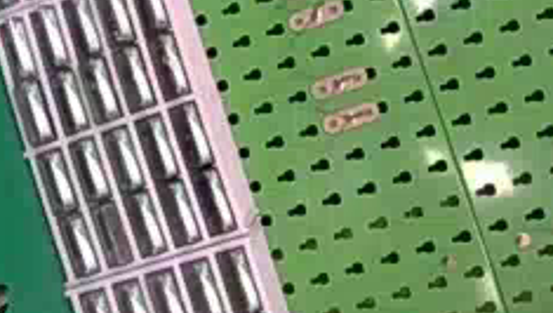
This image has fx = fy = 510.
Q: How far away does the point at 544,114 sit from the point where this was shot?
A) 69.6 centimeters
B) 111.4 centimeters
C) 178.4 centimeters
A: A) 69.6 centimeters
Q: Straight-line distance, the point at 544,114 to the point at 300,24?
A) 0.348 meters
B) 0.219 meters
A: A) 0.348 meters
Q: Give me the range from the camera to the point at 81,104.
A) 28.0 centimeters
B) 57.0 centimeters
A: B) 57.0 centimeters
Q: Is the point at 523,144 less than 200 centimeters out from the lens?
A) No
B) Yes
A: B) Yes
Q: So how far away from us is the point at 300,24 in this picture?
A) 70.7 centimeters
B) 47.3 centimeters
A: A) 70.7 centimeters
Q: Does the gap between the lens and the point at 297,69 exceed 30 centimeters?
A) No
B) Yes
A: B) Yes
